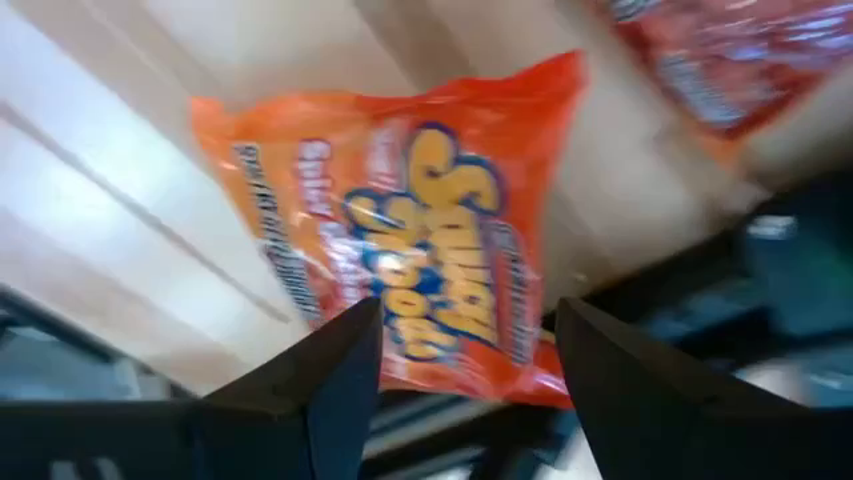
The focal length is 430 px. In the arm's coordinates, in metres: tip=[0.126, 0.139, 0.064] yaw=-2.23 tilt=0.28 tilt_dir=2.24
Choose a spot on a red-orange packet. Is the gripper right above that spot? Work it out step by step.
Red-orange packet: at (387, 188)
Spot straight below the gripper: (471, 259)
Error right in the picture ~ -0.025 m
Error up in the picture ~ 0.020 m
Picture right, in the arm's axes = (cos(yaw), sin(yaw)) = (cos(-2.23), sin(-2.23)) = (-0.612, -0.790)
Picture up, in the arm's axes = (-sin(yaw), cos(yaw)) = (0.790, -0.612)
Move = error right * picture right + error up * picture up = -0.025 * (-0.612, -0.790) + 0.020 * (0.790, -0.612) = (0.031, 0.008) m
Target = tip + move = (0.126, 0.139) + (0.031, 0.008) = (0.157, 0.147) m
Distance to move = sqrt(0.031**2 + 0.008**2) = 0.032 m
Lined up (within 0.02 m)? 0.032 >= 0.02, so no
